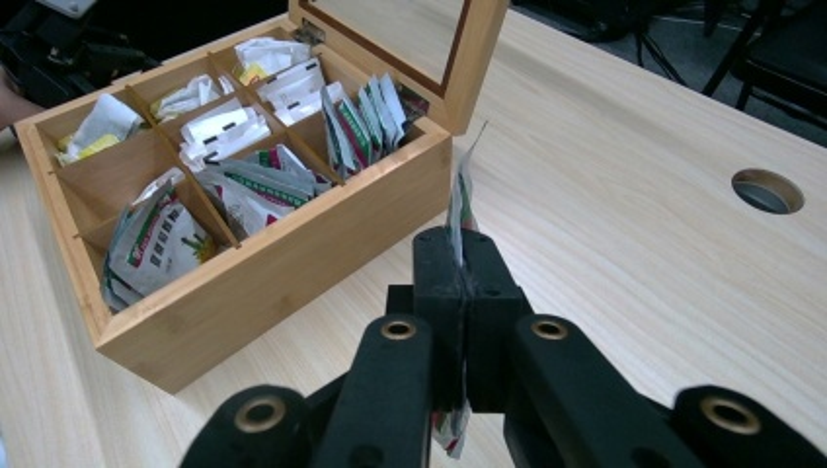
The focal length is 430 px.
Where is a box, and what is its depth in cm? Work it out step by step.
Pixel: (180, 332)
Edges: (68, 270), (481, 84)
Apparent span = √((481 − 68)² + (270 − 84)²) = 453 px
Actual span ≈ 26.0 cm
Distance = focal length × actual span / apparent span = 430 × 26.0 / 453 = 24.7 cm
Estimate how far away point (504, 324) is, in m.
0.08
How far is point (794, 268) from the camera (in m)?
0.29
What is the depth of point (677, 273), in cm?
29.6
